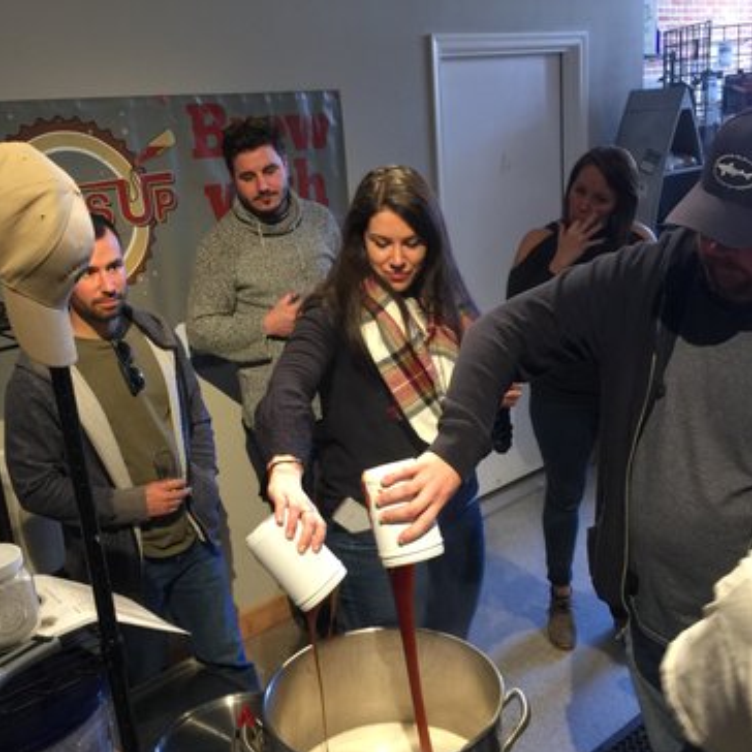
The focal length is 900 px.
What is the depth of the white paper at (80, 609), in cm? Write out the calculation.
Endpoints: (34, 634), (185, 631)
Real size ≈ 20.1 cm
Size in the image = √((185 − 34)² + (634 − 631)²) = 151 px
Depth = focal length × real size / size in the image = 900 × 20.1 / 151 = 119.8 cm
